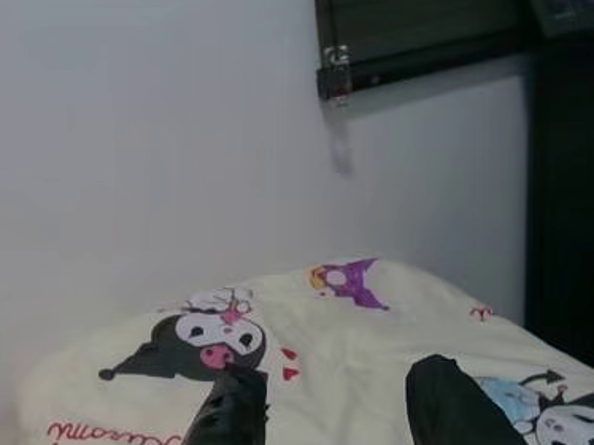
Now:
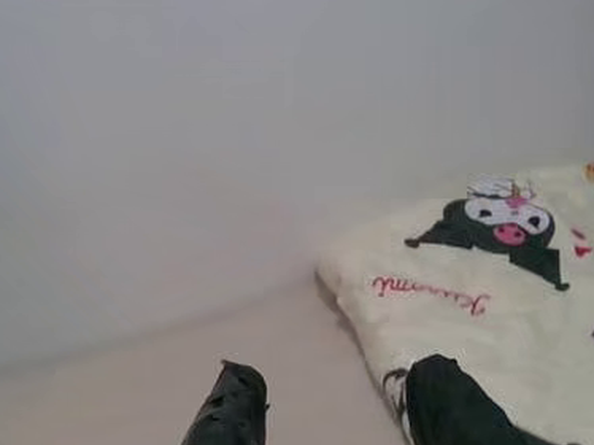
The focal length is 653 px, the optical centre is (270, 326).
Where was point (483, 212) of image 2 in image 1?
[195, 330]
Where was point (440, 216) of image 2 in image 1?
[147, 338]
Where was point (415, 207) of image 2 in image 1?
[124, 325]
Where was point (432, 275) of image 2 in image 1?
[120, 415]
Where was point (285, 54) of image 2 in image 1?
out of view
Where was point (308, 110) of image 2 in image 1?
out of view
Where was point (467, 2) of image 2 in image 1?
[163, 109]
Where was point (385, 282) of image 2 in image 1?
[62, 428]
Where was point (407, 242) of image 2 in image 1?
[102, 373]
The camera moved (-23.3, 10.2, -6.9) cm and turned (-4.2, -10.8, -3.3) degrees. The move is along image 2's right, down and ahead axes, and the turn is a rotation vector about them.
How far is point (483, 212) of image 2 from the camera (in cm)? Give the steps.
In image 1: (195, 330)
Lens distortion: small
With the camera's turn undone = (195, 330) rotated by (4.2, 10.8, 3.3) degrees = (320, 281)
Parallax in x = 320 - 483 = -163 px
Pixels from centre = 320 - 270 = 50 px
Depth = (focal length · move right - pixels from centre · move ahead) / parallax = (653 · (-23.3) - 50 · (-6.9)) / (-163) = (-15214.9 - (-345)) / (-163) = -14869.9 / (-163) = 91.2 cm
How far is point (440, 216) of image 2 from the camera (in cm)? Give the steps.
In image 1: (147, 338)
Lens distortion: small
With the camera's turn undone = (147, 338) rotated by (4.2, 10.8, 3.3) degrees = (272, 287)
Parallax in x = 272 - 440 = -168 px
Pixels from centre = 272 - 270 = 2 px
Depth = (focal length · move right - pixels from centre · move ahead) / parallax = (653 · (-23.3) - 2 · (-6.9)) / (-168) = (-15214.9 - (-13.8)) / (-168) = -15201.1 / (-168) = 90.5 cm
